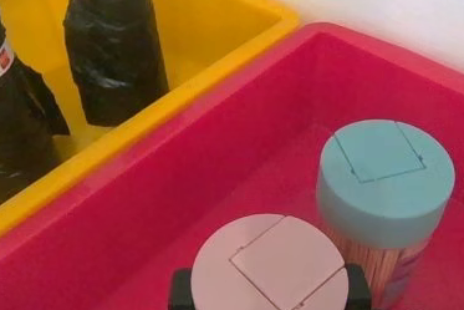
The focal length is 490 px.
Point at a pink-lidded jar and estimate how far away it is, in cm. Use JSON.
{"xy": [268, 272], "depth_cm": 14.9}
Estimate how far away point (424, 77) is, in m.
0.241
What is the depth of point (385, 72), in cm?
25.5
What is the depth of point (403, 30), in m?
0.264
